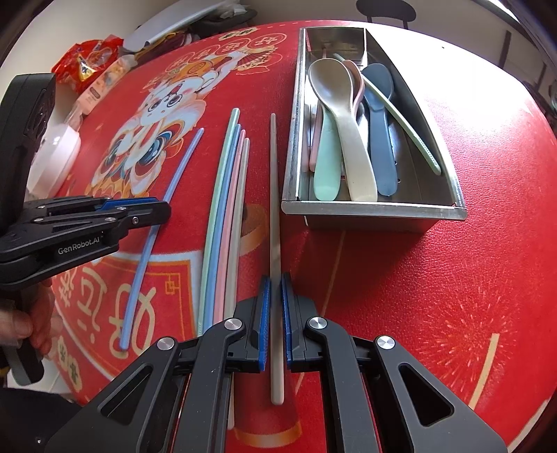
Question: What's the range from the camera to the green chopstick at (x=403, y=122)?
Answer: around 11.3 cm

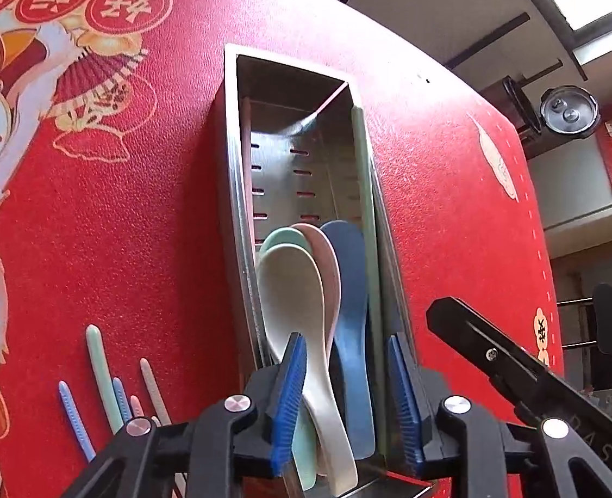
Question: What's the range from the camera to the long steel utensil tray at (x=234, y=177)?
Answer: around 15.1 cm

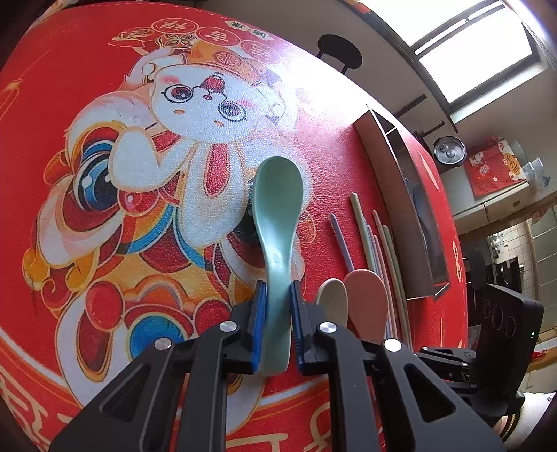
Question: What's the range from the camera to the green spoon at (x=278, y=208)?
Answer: around 13.9 cm

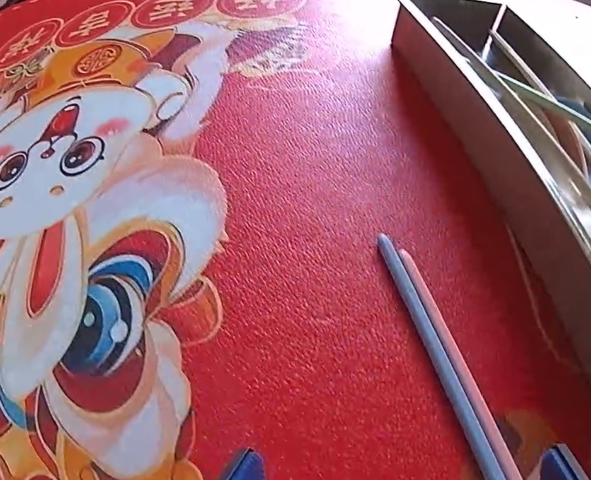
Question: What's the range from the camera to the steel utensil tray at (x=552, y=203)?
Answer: around 14.8 cm

